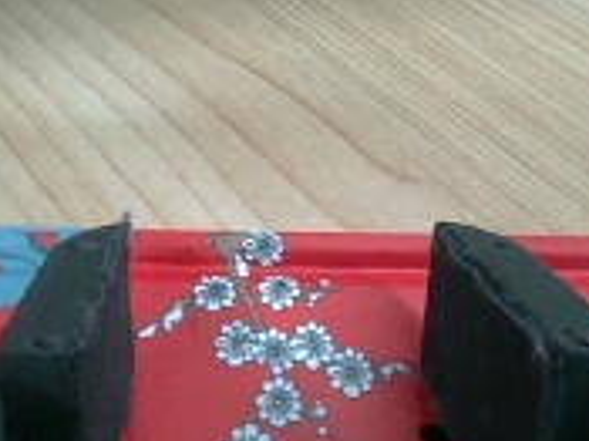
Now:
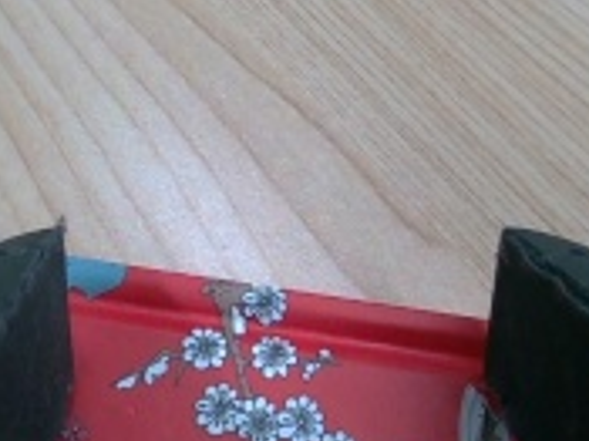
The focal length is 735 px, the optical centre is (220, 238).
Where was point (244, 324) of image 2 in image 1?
[247, 267]
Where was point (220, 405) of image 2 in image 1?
[236, 340]
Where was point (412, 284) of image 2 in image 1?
[393, 219]
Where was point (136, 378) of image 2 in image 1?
[155, 327]
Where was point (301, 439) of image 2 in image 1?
[314, 359]
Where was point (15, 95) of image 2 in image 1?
[0, 99]
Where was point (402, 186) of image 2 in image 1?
[372, 136]
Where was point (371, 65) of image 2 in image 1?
[328, 33]
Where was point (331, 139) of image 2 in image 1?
[301, 102]
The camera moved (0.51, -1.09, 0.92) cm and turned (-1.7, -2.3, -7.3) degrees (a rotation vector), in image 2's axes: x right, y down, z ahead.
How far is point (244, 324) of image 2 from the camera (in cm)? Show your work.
Match in image 1: (247, 267)
Lens distortion: small
Without the rotation = (247, 267) rotated by (1.7, 2.3, 7.3) degrees = (274, 250)
Shift in y = 250 - 324 = -74 px
Pixels from centre = 250 - 238 = 12 px
Depth = (focal length * move down - pixels from centre * move ahead) / shift = (735 * (-1.09) - 12 * 0.92) / (-74) = (-801.15 - 11.04) / (-74) = -812.19 / (-74) = 11.0 cm
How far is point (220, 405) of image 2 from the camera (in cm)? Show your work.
Match in image 1: (236, 340)
Lens distortion: small
Without the rotation = (236, 340) rotated by (1.7, 2.3, 7.3) degrees = (254, 321)
Shift in y = 321 - 405 = -84 px
Pixels from centre = 321 - 238 = 83 px
Depth = (focal length * move down - pixels from centre * move ahead) / shift = (735 * (-1.09) - 83 * 0.92) / (-84) = (-801.15 - 76.36) / (-84) = -877.51 / (-84) = 10.4 cm
